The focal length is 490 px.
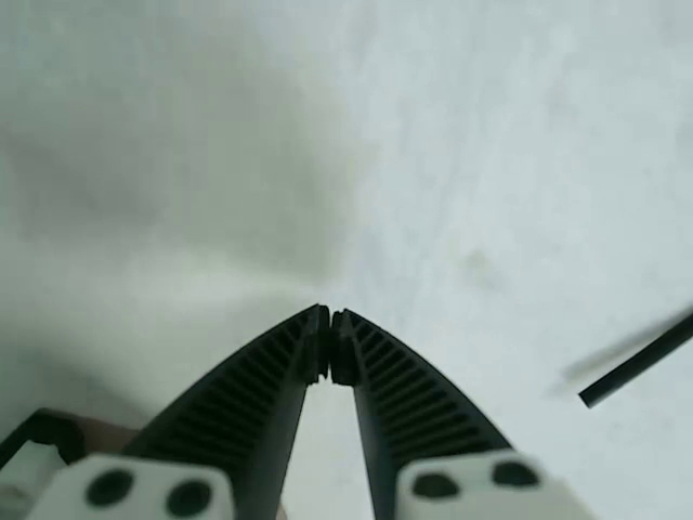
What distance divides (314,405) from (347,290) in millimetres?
44

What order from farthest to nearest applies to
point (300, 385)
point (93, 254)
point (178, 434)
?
point (93, 254) → point (300, 385) → point (178, 434)

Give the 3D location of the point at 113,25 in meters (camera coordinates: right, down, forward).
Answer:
(-0.051, -0.051, 0.111)

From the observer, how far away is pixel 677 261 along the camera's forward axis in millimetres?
132

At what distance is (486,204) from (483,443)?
2.52 inches

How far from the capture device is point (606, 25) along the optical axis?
0.109 m

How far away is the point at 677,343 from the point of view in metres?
0.137

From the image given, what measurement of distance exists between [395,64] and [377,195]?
0.104ft

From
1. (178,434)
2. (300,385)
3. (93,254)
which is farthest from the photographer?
(93,254)

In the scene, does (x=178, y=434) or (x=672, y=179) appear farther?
(x=672, y=179)

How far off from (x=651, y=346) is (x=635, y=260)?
0.027 metres

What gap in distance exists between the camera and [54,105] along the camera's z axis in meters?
0.119

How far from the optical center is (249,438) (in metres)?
0.086

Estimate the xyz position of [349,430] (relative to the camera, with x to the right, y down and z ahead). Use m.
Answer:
(0.003, 0.059, 0.162)

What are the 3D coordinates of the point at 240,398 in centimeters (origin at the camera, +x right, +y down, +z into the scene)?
(-1.9, 2.8, 9.5)

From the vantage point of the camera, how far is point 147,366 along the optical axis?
15.2 cm

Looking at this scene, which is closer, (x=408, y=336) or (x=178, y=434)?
(x=178, y=434)

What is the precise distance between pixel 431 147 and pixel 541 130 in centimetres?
2.6

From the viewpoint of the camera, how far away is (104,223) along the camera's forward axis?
132 millimetres

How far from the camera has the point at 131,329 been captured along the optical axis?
146mm

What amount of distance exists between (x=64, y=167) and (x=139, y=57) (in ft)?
0.115

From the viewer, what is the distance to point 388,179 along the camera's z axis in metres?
0.125

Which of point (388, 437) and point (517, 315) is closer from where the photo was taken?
point (388, 437)
